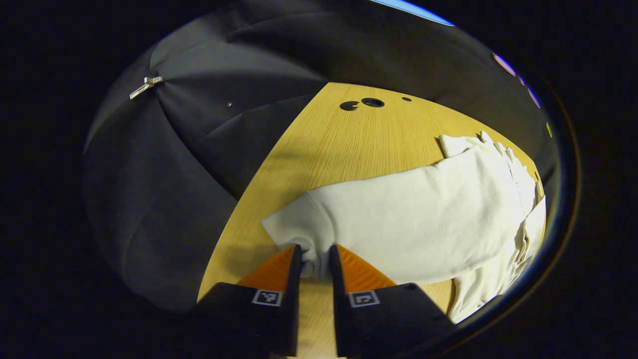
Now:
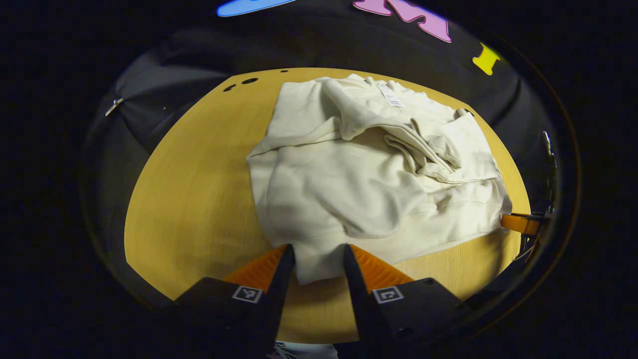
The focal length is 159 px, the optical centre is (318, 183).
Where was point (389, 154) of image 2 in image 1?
out of view
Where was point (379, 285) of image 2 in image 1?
on the gripper
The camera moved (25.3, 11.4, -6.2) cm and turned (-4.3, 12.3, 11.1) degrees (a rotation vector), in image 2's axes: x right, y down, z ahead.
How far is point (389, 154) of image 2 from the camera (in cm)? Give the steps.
Same point in image 1: out of view, so can't triangulate
Depth ≈ 19.5 cm
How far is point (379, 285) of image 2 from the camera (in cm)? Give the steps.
Same point in image 1: it moves with the camera, so can't triangulate
Depth ≈ 6.8 cm
